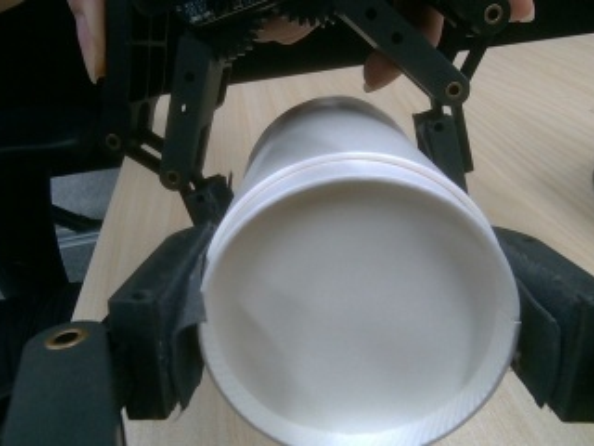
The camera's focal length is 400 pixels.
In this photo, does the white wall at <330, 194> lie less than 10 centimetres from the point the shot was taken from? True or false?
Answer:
can't see any white wall
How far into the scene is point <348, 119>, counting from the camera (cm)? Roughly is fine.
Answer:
approximately 9 centimetres
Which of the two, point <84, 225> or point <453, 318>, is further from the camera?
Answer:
point <84, 225>
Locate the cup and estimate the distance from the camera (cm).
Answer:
<359, 314>, 7 centimetres
